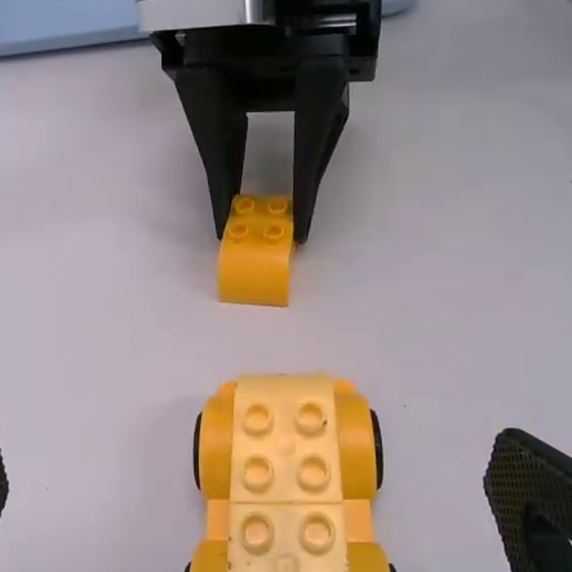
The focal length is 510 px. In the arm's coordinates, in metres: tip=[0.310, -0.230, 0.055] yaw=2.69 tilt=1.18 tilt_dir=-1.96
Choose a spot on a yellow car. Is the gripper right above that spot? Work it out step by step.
Yellow car: at (286, 460)
Spot straight below the gripper: (277, 533)
Offset right in the image ≈ 0.004 m
Offset up in the image ≈ 0.020 m
Image right, in the arm's axes = (cos(yaw), sin(yaw)) = (cos(2.69), sin(2.69)) = (-0.900, 0.436)
Image up, in the arm's axes = (-sin(yaw), cos(yaw)) = (-0.436, -0.900)
Move = offset right × image right + offset up × image up = 0.004 × (-0.900, 0.436) + 0.020 × (-0.436, -0.900) = (-0.012, -0.016) m
Goal = tip + move = (0.310, -0.230) + (-0.012, -0.016) = (0.298, -0.246) m
Distance to move = √((-0.012)² + (-0.016)²) = 0.02000 m
Lined up (within 0.02 m)? 0.02000 ≥ 0.02, so no
